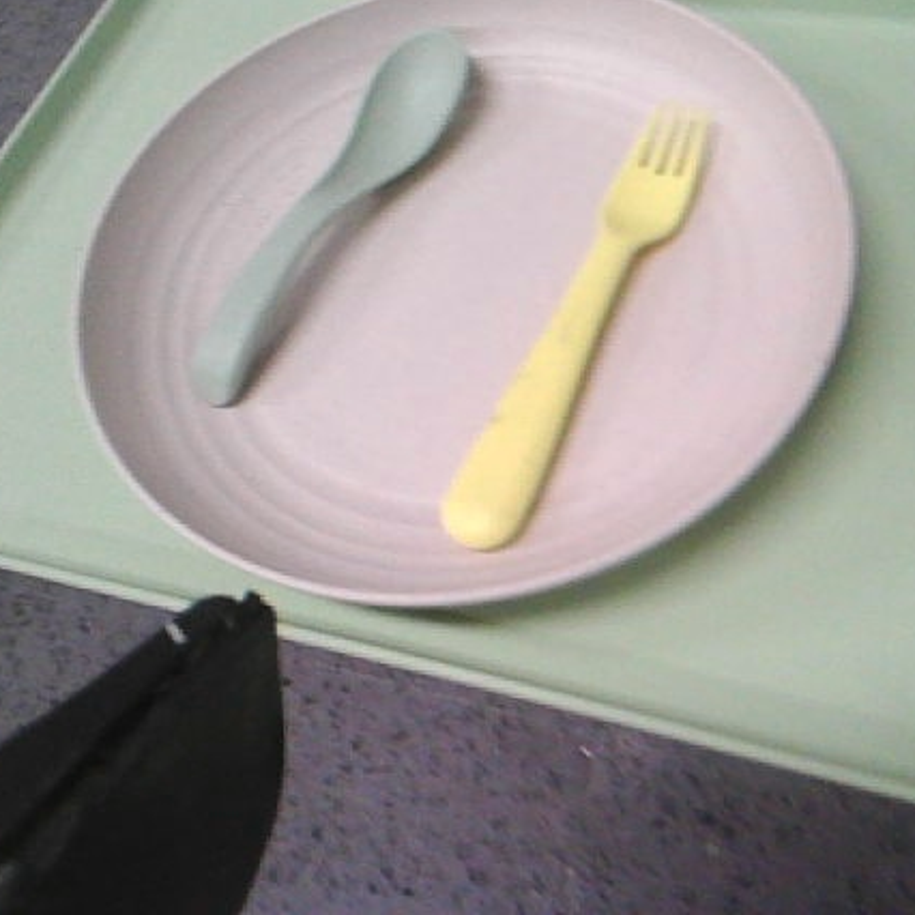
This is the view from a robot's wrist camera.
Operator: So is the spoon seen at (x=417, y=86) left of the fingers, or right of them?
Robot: left
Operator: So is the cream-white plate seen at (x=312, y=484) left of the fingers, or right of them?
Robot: left
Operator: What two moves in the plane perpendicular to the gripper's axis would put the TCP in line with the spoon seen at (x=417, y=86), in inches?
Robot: left by 2.4 inches, up by 1.4 inches
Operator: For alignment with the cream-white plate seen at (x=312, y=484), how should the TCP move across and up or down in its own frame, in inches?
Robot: left by 3.2 inches, down by 2.5 inches
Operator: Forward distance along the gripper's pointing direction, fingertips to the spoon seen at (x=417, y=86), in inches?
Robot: 10.8 inches
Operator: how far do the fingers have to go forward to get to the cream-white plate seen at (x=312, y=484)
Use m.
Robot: 0.173 meters
